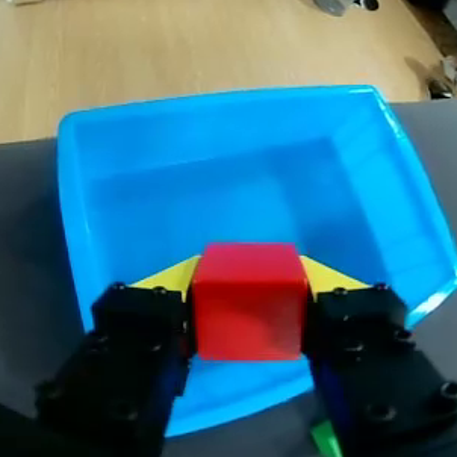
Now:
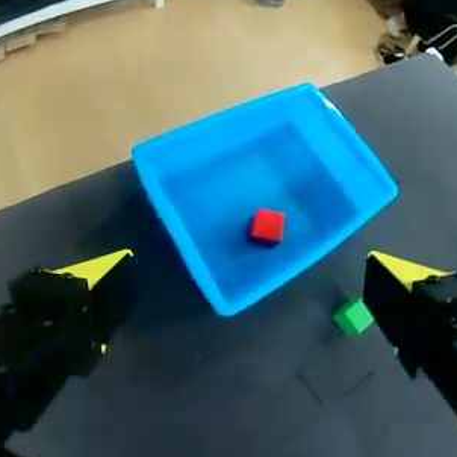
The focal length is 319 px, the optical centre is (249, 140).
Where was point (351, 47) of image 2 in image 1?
[403, 75]
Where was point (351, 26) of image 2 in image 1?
[407, 54]
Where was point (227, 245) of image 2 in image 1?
hidden
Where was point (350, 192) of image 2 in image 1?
[390, 263]
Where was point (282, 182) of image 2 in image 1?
[297, 222]
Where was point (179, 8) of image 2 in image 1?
out of view
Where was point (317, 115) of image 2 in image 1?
[372, 135]
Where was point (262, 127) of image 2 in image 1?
[289, 133]
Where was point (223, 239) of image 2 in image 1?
hidden
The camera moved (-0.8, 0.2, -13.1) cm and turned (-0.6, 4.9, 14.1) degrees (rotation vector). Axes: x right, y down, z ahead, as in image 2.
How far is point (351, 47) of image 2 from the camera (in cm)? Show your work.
Match in image 1: (403, 75)
Lens distortion: too large to triangulate
Depth by eye ~ 185.6 cm
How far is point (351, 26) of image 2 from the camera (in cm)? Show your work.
Match in image 1: (407, 54)
Lens distortion: too large to triangulate
Depth by eye ~ 200.8 cm
